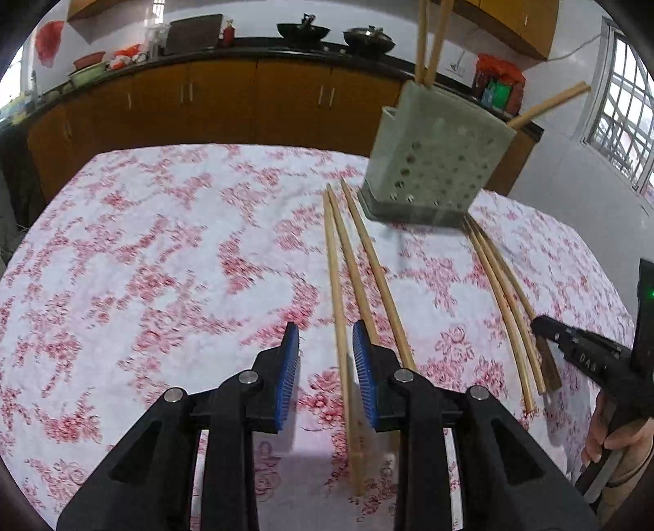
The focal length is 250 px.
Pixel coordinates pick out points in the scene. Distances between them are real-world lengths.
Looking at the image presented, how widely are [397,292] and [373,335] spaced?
48mm

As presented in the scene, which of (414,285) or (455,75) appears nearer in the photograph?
(414,285)

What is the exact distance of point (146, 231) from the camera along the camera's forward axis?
18.4cm

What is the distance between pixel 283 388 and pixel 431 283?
0.552 feet

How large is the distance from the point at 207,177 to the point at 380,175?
18.8cm

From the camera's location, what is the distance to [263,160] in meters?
0.295

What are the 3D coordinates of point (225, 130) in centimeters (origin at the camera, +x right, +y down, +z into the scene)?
(-54.8, -73.7, 115.9)

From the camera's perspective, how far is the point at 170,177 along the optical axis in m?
0.243

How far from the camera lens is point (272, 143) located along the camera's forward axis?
1.262m

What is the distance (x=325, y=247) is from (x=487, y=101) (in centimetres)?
195.1

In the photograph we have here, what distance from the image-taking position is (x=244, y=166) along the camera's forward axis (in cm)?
27.9

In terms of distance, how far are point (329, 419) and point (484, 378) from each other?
0.122 m

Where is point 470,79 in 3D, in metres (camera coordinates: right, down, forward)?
(1.151, -1.480, 1.349)

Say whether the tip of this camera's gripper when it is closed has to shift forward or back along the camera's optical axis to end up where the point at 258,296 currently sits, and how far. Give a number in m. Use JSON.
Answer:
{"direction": "forward", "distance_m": 0.037}

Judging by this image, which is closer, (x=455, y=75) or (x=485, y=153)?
(x=485, y=153)

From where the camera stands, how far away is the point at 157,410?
0.055 metres

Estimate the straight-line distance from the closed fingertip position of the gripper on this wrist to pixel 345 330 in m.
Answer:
0.036

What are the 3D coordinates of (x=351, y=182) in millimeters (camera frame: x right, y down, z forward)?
(31, -100, 293)

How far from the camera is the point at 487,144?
186 millimetres

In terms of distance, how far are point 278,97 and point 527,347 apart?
1361 millimetres

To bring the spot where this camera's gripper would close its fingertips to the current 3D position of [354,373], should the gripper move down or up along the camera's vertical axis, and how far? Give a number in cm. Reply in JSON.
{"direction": "down", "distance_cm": 3.1}

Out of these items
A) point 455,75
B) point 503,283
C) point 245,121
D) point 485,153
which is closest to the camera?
point 485,153

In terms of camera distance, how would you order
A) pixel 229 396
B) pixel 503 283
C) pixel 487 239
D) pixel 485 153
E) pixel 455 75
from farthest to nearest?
pixel 455 75
pixel 487 239
pixel 503 283
pixel 485 153
pixel 229 396

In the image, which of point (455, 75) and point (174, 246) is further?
point (455, 75)

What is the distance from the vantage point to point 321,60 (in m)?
0.931

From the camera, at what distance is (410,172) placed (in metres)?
0.211

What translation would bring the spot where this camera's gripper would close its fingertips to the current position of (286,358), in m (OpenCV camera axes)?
(-0.015, 0.001, -0.038)
